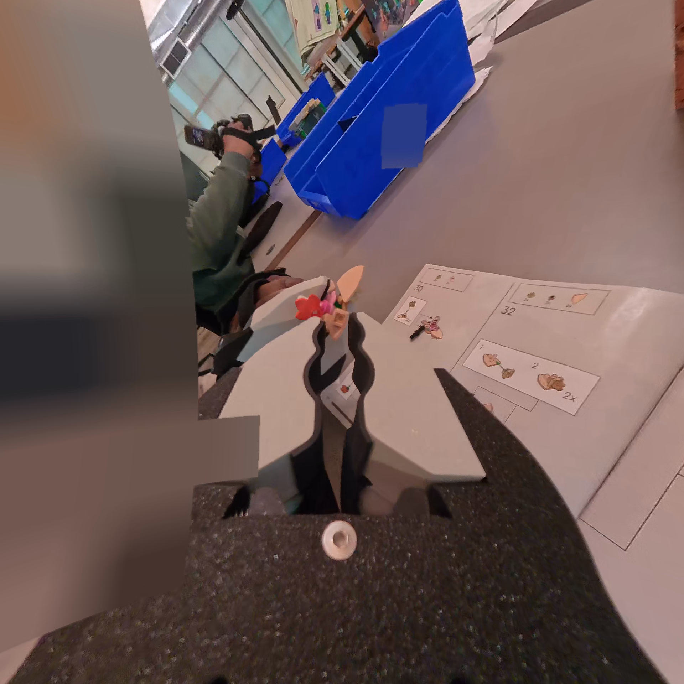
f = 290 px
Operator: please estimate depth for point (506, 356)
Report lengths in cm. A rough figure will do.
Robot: ~19 centimeters
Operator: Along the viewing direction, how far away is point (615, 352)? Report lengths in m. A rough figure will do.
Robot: ~0.15 meters
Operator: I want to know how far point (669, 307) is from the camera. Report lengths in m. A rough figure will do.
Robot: ~0.14 meters
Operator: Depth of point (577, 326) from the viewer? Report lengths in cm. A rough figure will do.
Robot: ~17 centimeters
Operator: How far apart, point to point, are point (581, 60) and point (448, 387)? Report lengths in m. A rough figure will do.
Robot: ~0.43 meters
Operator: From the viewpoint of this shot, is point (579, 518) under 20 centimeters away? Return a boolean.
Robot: true
